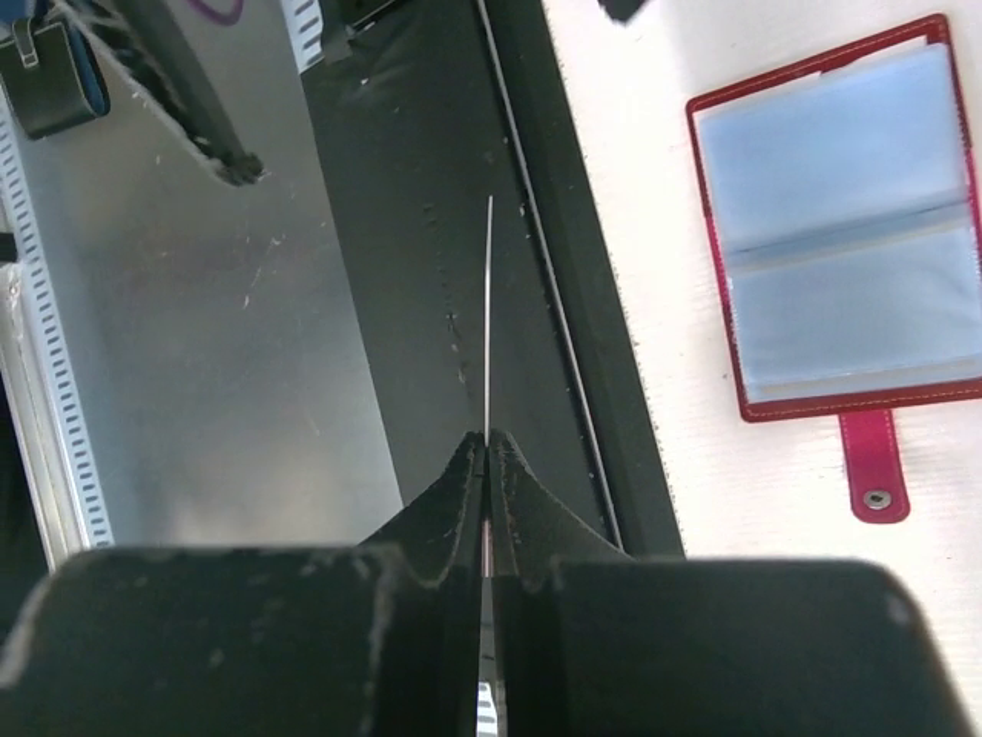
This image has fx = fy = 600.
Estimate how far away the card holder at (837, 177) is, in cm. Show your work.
True span ~ 15.7 cm
Edge pixels: (816, 57), (877, 408)
Apparent span = sqrt((877 - 816)**2 + (408 - 57)**2) = 356 px
Depth = focal length * true span / apparent span = 600 * 15.7 / 356 = 26.5 cm
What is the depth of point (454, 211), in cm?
34.7
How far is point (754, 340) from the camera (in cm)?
27.8
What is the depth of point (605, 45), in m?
0.303
